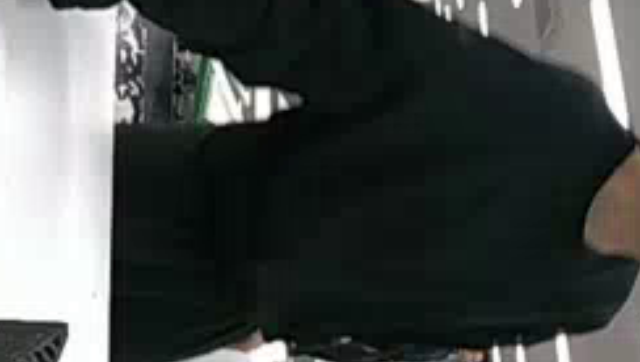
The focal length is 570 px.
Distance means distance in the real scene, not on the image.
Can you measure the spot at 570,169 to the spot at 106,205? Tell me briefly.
Estimated: 0.5 m.
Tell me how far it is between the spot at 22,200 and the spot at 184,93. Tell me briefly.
Just about 2.6 m.
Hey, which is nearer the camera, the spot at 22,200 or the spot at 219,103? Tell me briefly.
The spot at 22,200 is nearer.
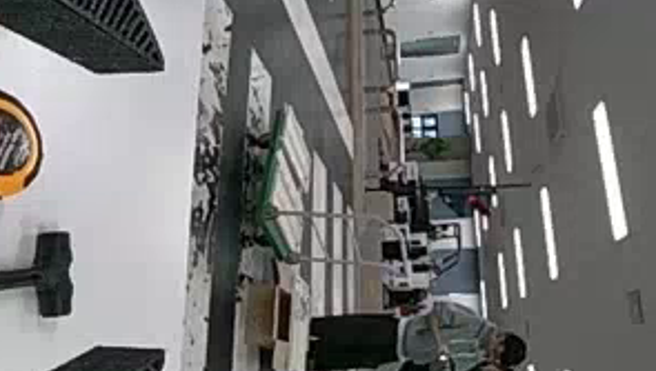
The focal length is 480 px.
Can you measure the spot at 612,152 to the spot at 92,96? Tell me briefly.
Estimated: 4.7 m.
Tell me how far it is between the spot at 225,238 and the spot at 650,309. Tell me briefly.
Just about 3.3 m.
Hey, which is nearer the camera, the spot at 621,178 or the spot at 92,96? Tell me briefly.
The spot at 92,96 is nearer.
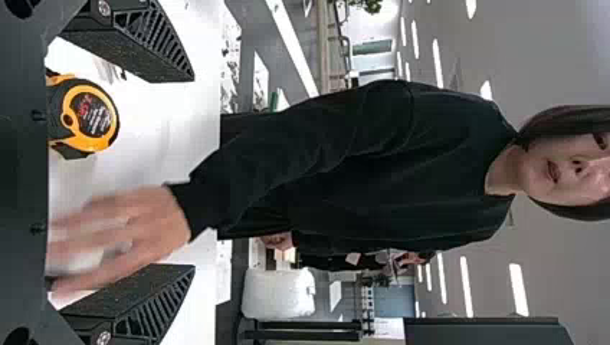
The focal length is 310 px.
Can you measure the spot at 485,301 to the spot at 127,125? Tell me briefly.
Estimated: 5.9 m.
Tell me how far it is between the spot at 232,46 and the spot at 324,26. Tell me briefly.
Just about 5.7 m.
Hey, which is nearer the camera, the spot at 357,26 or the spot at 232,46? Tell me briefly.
The spot at 232,46 is nearer.
